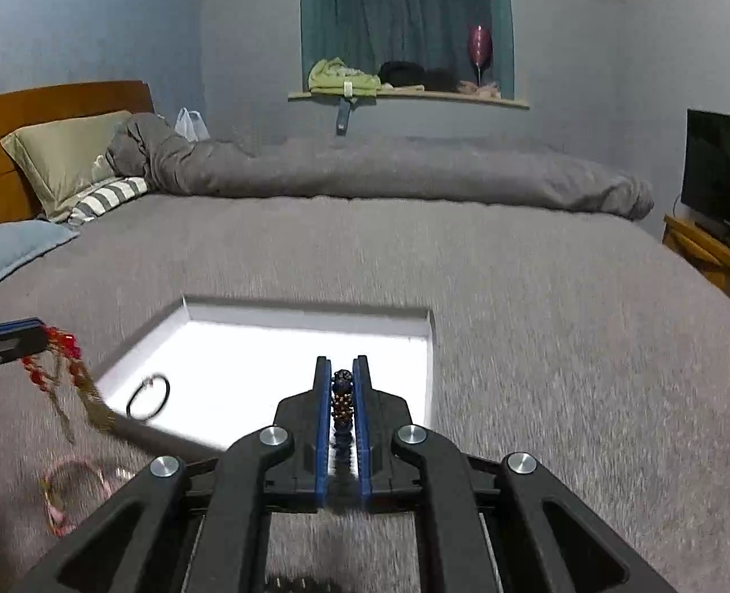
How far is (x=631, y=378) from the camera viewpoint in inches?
10.37

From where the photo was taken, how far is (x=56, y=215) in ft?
2.544

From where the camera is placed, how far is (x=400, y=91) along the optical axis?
6.519 ft

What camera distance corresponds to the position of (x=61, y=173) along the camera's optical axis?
795 mm

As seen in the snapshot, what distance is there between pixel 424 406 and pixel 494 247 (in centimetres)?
39.4

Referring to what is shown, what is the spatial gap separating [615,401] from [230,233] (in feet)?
2.261

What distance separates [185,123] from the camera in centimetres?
178.6

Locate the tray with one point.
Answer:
(422, 359)

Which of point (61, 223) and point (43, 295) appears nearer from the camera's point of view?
point (43, 295)

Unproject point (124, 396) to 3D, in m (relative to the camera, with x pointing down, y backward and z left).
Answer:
(0.097, -0.263, 0.223)

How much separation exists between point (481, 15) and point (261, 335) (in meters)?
2.983

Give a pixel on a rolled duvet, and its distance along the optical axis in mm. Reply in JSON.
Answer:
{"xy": [399, 166], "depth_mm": 846}

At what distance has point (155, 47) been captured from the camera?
1.405 meters

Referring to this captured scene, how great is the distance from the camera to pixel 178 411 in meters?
0.257

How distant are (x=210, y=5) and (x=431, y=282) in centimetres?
269.3

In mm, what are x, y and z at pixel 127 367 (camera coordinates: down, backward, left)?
(74, -288, 237)

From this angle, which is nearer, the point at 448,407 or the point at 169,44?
the point at 448,407

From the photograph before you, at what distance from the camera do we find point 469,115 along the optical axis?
2001mm

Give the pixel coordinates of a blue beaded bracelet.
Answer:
[341,399]

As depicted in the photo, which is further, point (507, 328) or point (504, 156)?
point (504, 156)
